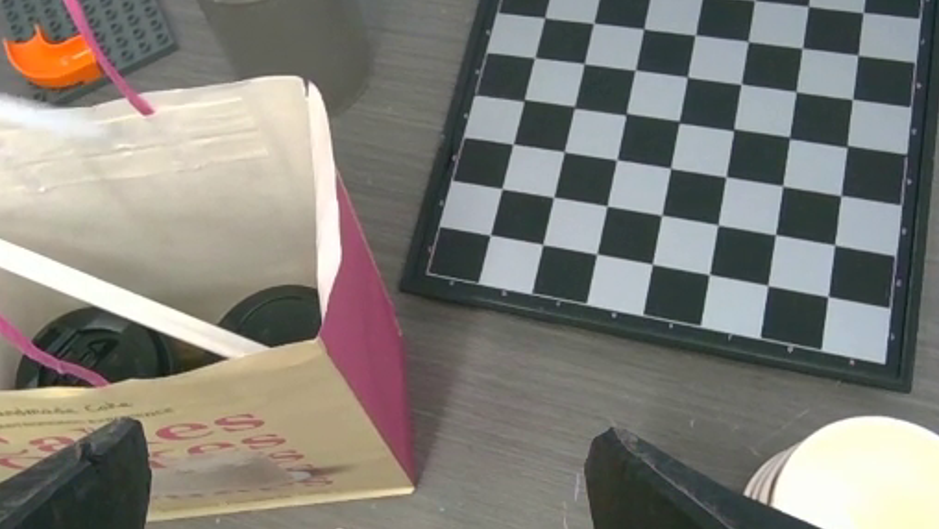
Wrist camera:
> Which way should the end effector shift to line up with the takeout coffee cup, left or right?
Hmm, right.
> Is the target, the paper bag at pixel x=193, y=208, left or right of where the fingers are?
Left, as far as I can tell.
> Compute the distance along the gripper's forward axis from the finger tips to the paper bag.
Something like 8.6 in.
> From the tips of the fingers, how far forward along the approach axis is the takeout coffee cup?
Roughly 3.4 in ahead of the tips.
